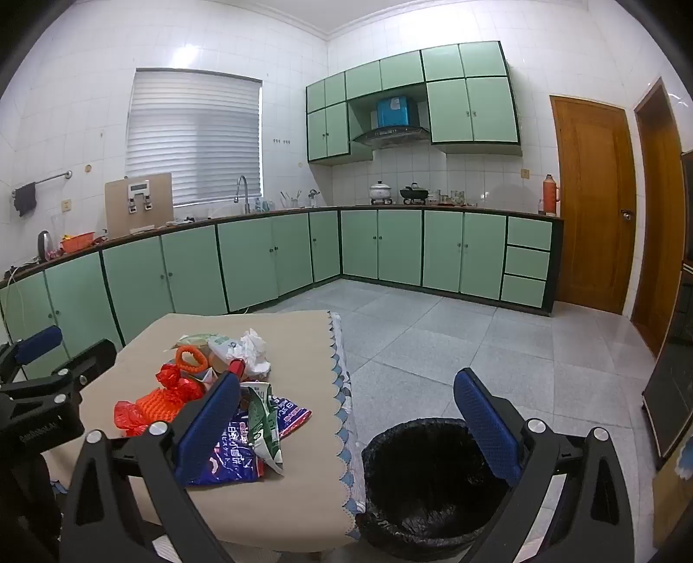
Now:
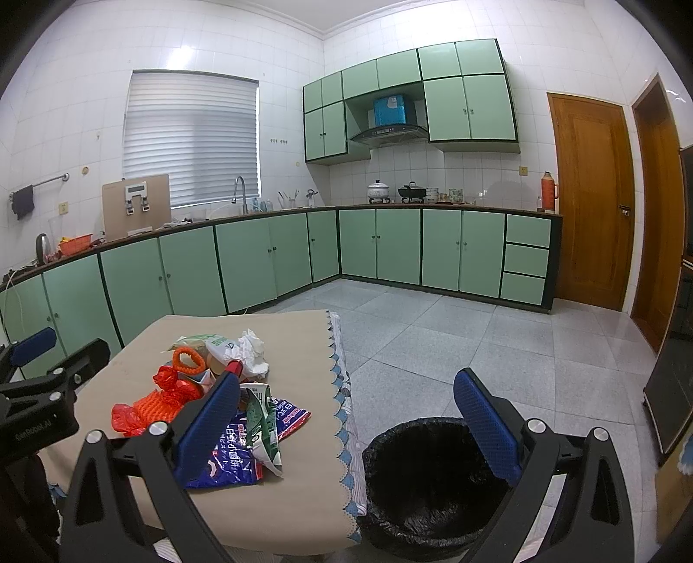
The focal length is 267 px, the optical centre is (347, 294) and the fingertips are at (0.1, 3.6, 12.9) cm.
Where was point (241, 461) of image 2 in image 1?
[242, 458]
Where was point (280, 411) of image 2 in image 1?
[281, 409]
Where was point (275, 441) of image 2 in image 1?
[276, 439]
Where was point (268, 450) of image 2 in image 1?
[269, 447]
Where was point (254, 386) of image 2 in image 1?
[256, 385]
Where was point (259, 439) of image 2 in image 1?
[260, 437]
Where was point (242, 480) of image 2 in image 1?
[243, 478]
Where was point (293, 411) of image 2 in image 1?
[294, 410]
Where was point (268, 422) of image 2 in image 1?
[270, 421]
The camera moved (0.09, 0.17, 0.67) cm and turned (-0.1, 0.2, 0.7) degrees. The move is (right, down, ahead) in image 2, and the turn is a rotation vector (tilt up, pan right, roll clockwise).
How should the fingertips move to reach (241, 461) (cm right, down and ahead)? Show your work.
Same point in image 1: (242, 458)
Lens distortion: too large to triangulate
Depth: about 25.5 cm
Right of the camera: about -12.7 cm
Down from the camera: about 19.9 cm
From the fingertips = (right, down, depth) - fingertips = (-12.7, 19.9, 25.5) - (0.1, 3.6, 12.9) = (-12.8, 16.3, 12.6) cm
Between the fingers? no
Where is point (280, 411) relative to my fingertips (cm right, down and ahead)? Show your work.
Same point in image 1: (281, 409)
Lens distortion: small
Corrected for the turn = (281, 409) rotated by (0.1, -0.2, -0.7) degrees = (281, 409)
Shift in y = 409 - 411 = -2 px, too small to triangulate
Depth: about 34.4 cm
Right of the camera: about -9.5 cm
Down from the camera: about 16.5 cm
From the fingertips = (right, down, depth) - fingertips = (-9.5, 16.5, 34.4) - (0.1, 3.6, 12.9) = (-9.6, 12.9, 21.5) cm
Between the fingers? no
